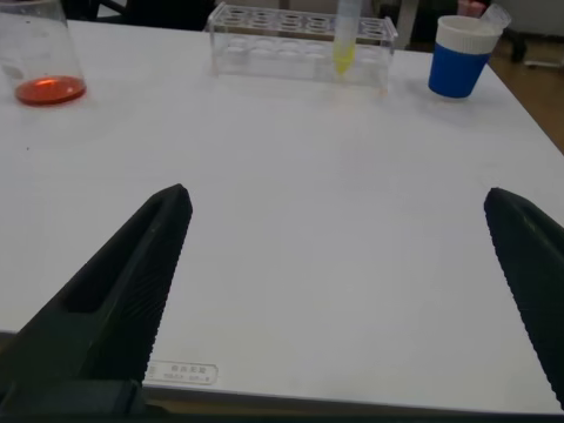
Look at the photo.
The z-distance from the camera to pixel column 27, row 279 is 26.9 centimetres.
Pixel column 64, row 217 and pixel column 27, row 279 sit about 6.2 centimetres from each other.
The camera's distance to pixel column 464, row 279 comes out to 27.4 centimetres.
Pixel column 342, row 249 and pixel column 348, row 323 sit about 6.5 centimetres from each other.
The depth of pixel column 64, row 217 is 31.6 centimetres.
